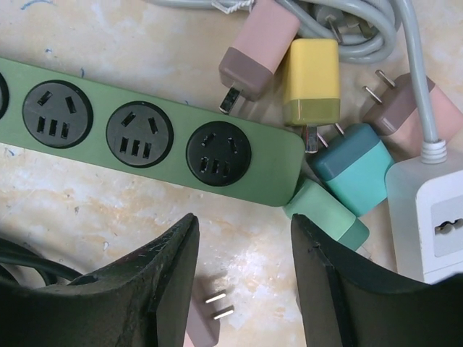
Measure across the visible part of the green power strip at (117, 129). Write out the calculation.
True size ≈ 16.5 cm
Endpoints: (7, 102), (298, 174)
Size in the image = √((298 − 7)² + (174 − 102)²) = 300 px
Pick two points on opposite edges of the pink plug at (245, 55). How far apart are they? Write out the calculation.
True size ≈ 2.6 cm
Endpoints: (230, 46), (274, 72)
Size in the image = √((274 − 230)² + (72 − 46)²) = 51 px
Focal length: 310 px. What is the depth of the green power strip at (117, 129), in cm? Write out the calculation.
Depth = focal length × true size / size in the image = 310 × 16.5 / 300 = 17.1 cm
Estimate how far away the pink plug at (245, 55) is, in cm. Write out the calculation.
Depth = focal length × true size / size in the image = 310 × 2.6 / 51 = 15.8 cm
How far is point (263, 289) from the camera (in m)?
0.222
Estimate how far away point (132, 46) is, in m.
0.194
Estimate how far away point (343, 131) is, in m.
0.197
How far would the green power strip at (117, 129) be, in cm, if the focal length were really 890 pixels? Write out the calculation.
Depth = focal length × true size / size in the image = 890 × 16.5 / 300 = 49.0 cm
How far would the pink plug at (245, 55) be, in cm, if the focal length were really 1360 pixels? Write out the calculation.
Depth = focal length × true size / size in the image = 1360 × 2.6 / 51 = 69.3 cm
